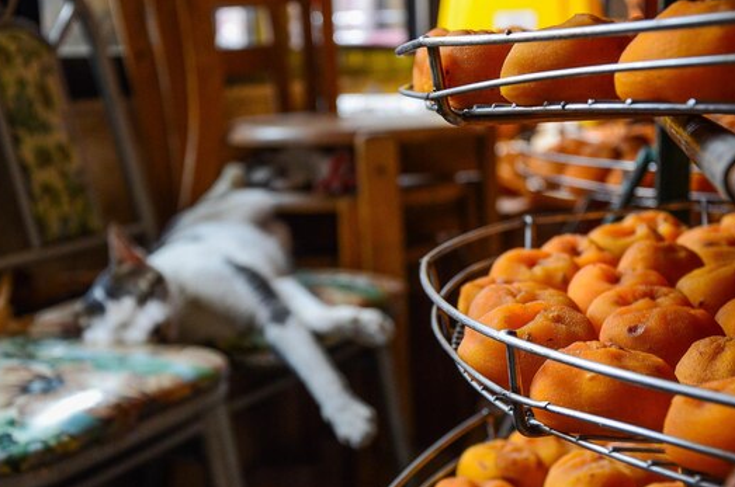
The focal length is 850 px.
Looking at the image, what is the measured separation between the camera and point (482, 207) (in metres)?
2.05

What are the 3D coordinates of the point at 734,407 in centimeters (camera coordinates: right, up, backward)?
(15, -7, -34)

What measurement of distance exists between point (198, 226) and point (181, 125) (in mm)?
326

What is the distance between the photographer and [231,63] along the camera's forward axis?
211 cm

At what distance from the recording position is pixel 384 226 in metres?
1.82

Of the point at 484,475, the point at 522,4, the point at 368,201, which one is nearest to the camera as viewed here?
the point at 484,475

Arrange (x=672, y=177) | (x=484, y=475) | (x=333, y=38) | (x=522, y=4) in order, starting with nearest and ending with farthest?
(x=484, y=475) < (x=672, y=177) < (x=333, y=38) < (x=522, y=4)

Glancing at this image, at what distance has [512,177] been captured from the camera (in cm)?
216

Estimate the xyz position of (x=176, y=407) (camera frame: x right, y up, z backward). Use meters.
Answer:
(-0.24, -0.21, -1.08)

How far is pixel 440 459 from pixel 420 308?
0.37 meters

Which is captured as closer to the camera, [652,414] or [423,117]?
[652,414]

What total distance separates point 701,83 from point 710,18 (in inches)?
2.0

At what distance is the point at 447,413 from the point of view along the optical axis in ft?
6.87

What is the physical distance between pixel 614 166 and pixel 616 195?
4 cm

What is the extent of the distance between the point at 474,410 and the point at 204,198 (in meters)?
0.85

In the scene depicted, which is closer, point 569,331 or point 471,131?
point 569,331

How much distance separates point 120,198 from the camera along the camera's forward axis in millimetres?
1922

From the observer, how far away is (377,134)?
70.8 inches

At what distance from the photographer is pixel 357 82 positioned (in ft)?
10.6

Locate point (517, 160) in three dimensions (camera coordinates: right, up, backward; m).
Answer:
(0.37, 0.20, -2.07)

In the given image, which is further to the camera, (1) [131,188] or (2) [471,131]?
(2) [471,131]

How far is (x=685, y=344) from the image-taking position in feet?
1.54

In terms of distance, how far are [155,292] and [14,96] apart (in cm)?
43
